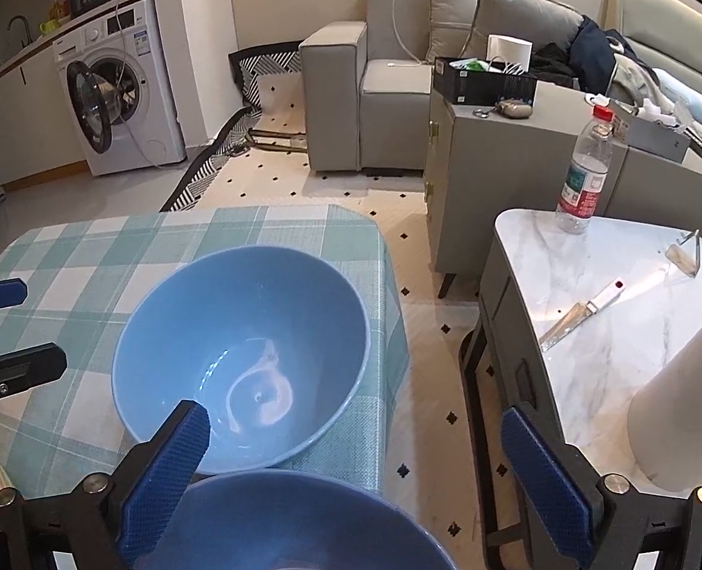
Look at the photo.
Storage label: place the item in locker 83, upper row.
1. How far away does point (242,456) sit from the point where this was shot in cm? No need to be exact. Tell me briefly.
Looks like 23 centimetres.
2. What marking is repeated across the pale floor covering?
Small dark diamond shapes
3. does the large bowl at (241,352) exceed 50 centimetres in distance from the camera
No
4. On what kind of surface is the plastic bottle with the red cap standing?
The bottle is standing on a white tabletop with a grey marbled pattern.
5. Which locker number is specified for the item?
Locker 83
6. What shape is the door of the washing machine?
The door of the washing machine is round.
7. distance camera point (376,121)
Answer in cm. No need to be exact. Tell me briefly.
119 centimetres or so.
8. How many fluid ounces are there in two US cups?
There are 16 US fluid ounces in two US cups.
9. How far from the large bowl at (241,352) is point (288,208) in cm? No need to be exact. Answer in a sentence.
It's about 23 centimetres.
